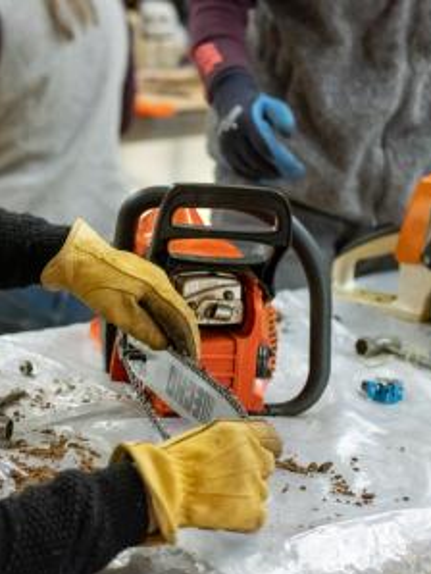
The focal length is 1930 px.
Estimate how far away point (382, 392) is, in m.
2.23
